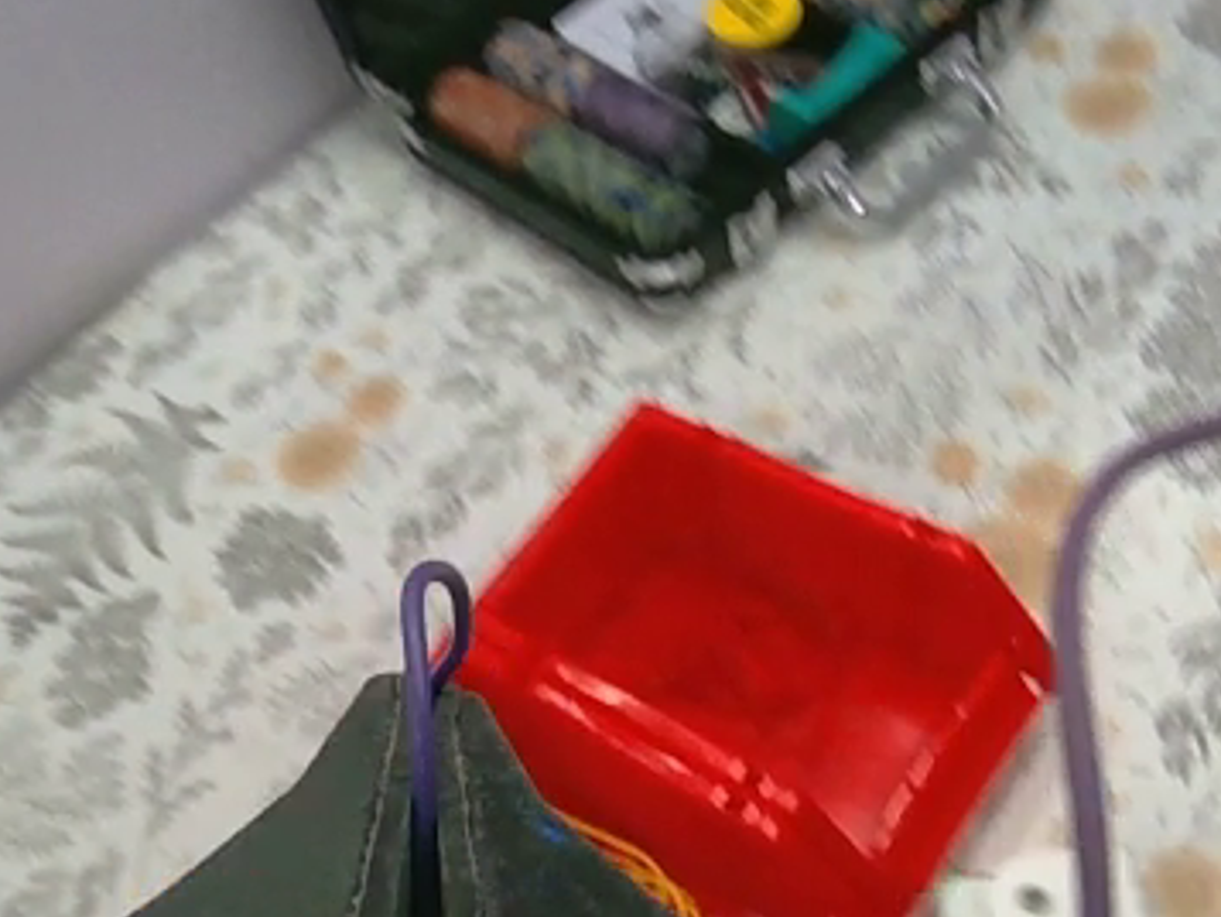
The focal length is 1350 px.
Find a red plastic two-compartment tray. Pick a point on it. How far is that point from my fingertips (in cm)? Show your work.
Where the fingertips would meet: pixel (429, 715), depth ≈ 14.9 cm
Red plastic two-compartment tray: pixel (747, 668), depth ≈ 53.8 cm
Ahead = object depth - fingertip depth = 53.8 - 14.9 = 38.9 cm
Right of the fingertips ≈ 12.4 cm
Down from the fingertips ≈ 2.8 cm
Distance = sqrt(ahead^2 + right^2 + down^2) = sqrt(38.9^2 + 12.4^2 + 2.8^2) = 40.9 cm
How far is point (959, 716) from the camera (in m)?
0.462
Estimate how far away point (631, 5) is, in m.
0.749
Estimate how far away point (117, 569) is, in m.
0.646
